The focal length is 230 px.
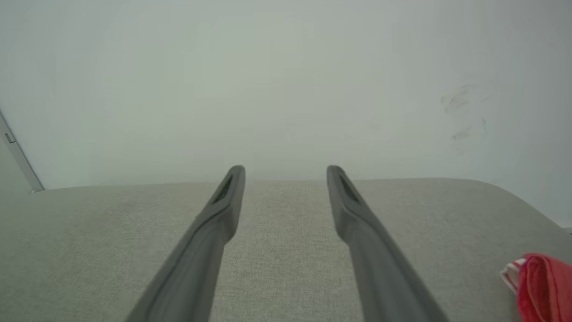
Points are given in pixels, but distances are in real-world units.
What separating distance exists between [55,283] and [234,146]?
45.7cm

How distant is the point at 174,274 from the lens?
2.47 inches

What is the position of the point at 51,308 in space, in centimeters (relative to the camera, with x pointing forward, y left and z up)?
(23.2, 25.8, -16.3)

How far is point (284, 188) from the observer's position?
1.462 ft

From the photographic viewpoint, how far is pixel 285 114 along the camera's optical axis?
603 mm

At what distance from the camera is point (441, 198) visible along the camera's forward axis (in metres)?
0.38

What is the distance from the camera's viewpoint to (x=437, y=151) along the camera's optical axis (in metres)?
0.60

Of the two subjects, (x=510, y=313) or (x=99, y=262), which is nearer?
(x=510, y=313)

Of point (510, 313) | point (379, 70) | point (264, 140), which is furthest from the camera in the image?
point (264, 140)

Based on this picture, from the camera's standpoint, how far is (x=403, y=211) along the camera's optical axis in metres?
0.35

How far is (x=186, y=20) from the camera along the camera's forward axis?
53.9cm

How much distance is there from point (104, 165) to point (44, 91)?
0.918ft

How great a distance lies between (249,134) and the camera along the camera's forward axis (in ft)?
2.08

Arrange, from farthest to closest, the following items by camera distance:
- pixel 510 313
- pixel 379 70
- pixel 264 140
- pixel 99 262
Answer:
pixel 264 140 > pixel 379 70 > pixel 99 262 > pixel 510 313

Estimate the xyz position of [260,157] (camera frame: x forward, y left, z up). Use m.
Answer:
(0.660, 0.074, 0.009)

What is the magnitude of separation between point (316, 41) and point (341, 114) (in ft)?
0.60

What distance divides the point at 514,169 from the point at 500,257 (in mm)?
498

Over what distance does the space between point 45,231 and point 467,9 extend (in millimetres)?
912

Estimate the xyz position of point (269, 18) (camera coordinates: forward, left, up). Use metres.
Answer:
(0.517, 0.037, 0.326)

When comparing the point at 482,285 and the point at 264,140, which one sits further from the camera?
the point at 264,140

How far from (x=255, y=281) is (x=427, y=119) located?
552 millimetres

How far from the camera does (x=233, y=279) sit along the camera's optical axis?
25.4 cm

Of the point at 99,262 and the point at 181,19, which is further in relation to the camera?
the point at 181,19
